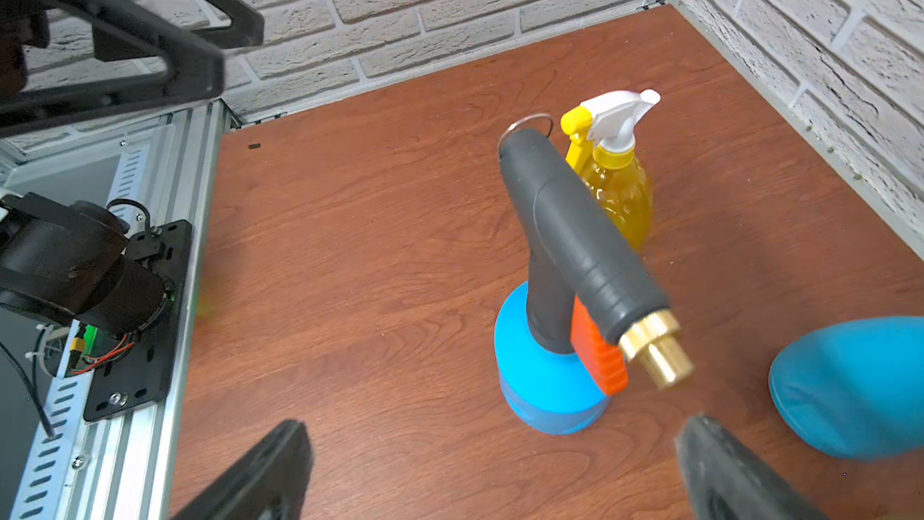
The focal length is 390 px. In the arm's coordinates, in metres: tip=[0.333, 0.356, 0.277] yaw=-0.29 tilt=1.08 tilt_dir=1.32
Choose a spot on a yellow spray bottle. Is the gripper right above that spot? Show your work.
Yellow spray bottle: pixel (598, 126)
Going straight down, the gripper lands at: (522, 495)
Error right in the picture ≈ 0.059 m
Error up in the picture ≈ 0.184 m
Picture right, in the arm's axes = (cos(yaw), sin(yaw)) = (cos(-0.29), sin(-0.29)) = (0.958, -0.286)
Picture up, in the arm's axes = (-sin(yaw), cos(yaw)) = (0.286, 0.958)
Move = error right × picture right + error up × picture up = 0.059 × (0.958, -0.286) + 0.184 × (0.286, 0.958) = (0.109, 0.159) m
New position = tip + move = (0.333, 0.356) + (0.109, 0.159) = (0.442, 0.515) m
Length of the move = √(0.109² + 0.159²) = 0.193 m
Lined up (within 0.02 m)? 0.193 ≥ 0.02, so no
